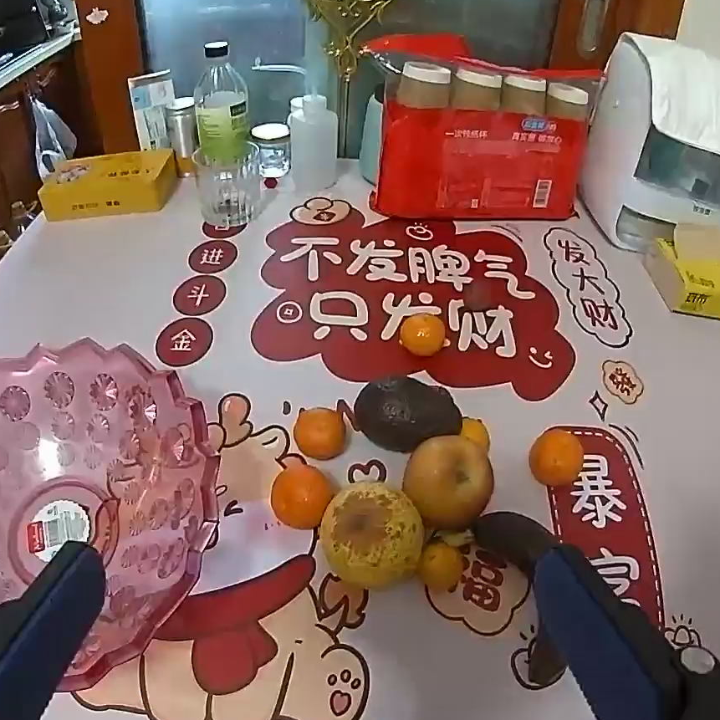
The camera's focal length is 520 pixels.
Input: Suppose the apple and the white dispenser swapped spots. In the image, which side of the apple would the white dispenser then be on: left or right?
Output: left
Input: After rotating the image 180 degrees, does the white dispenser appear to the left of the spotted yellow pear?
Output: yes
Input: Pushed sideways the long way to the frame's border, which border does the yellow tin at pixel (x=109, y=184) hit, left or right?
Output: right
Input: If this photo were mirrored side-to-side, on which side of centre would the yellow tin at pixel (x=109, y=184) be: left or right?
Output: right
